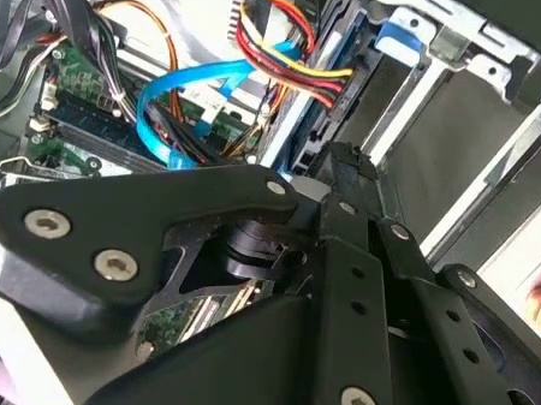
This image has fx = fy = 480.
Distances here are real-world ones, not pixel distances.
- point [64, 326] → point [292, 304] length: 37 mm
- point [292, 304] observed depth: 85 mm
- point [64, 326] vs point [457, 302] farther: point [457, 302]
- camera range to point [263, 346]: 74 mm
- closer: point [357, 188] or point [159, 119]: point [357, 188]
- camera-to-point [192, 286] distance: 104 mm
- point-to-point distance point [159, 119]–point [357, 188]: 181 mm
